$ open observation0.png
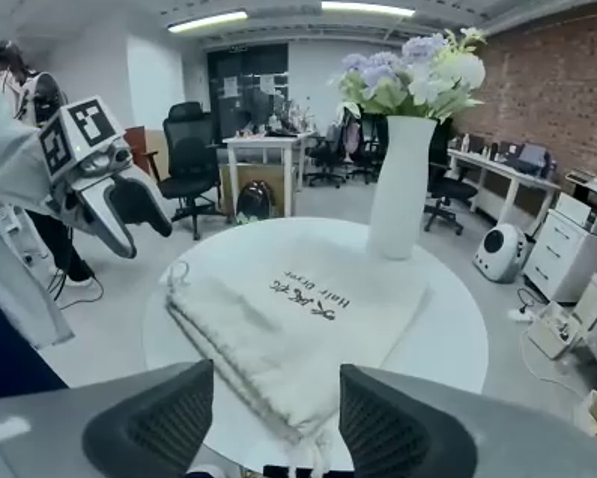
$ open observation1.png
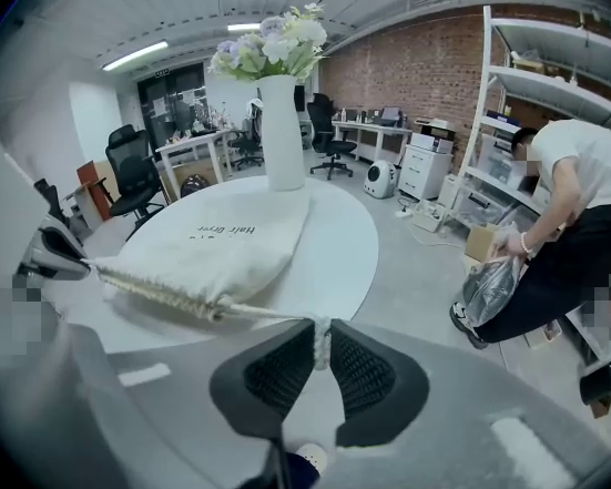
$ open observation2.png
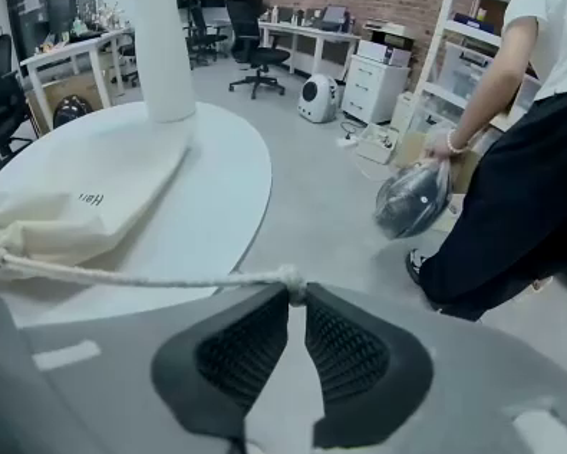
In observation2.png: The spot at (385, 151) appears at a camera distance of 1.4 metres.
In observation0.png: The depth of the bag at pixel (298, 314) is 0.3 metres.
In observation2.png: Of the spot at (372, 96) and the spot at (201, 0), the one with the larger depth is the spot at (201, 0).
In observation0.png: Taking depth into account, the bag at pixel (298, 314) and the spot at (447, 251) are 2.0 metres apart.
